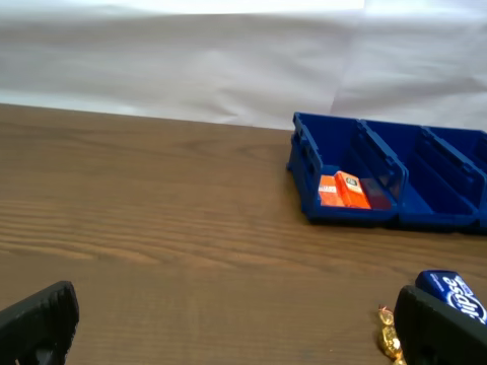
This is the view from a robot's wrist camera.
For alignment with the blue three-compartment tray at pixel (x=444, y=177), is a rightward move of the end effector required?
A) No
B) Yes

B

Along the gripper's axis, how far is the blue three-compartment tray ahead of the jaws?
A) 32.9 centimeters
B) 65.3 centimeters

A

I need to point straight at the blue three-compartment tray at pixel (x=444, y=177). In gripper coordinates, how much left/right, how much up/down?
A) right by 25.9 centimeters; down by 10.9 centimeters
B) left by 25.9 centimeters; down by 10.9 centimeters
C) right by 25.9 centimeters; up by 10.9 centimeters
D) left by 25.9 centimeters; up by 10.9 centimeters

A

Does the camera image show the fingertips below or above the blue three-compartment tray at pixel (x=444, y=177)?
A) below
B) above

A

